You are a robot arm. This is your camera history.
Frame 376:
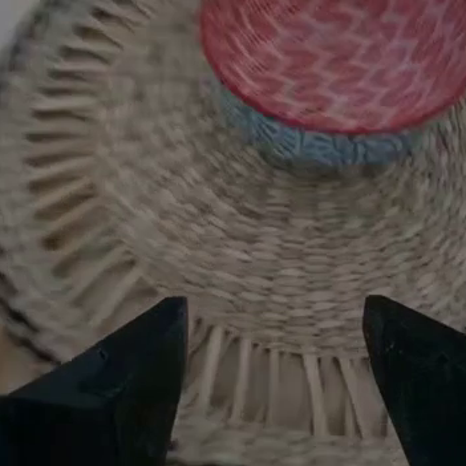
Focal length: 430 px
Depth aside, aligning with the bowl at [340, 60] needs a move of 3 centimetres right and 7 centimetres up.
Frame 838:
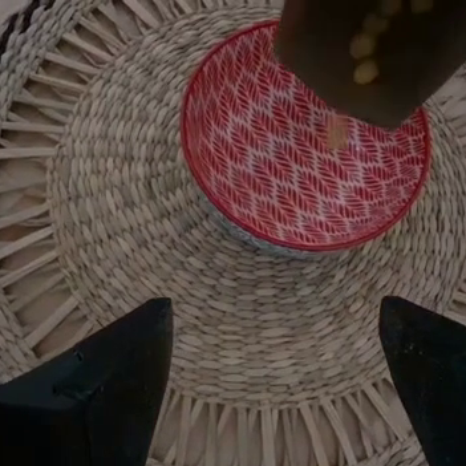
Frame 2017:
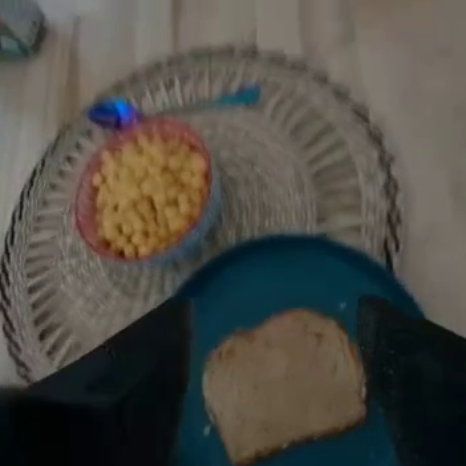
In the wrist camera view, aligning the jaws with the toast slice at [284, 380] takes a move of 2 centimetres right and 13 centimetres down.
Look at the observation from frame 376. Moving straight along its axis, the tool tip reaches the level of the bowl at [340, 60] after 10 centimetres.
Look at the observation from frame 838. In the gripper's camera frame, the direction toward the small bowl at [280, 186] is up.
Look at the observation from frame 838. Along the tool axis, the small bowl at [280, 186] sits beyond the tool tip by 11 centimetres.
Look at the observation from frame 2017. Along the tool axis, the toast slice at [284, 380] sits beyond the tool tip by 15 centimetres.
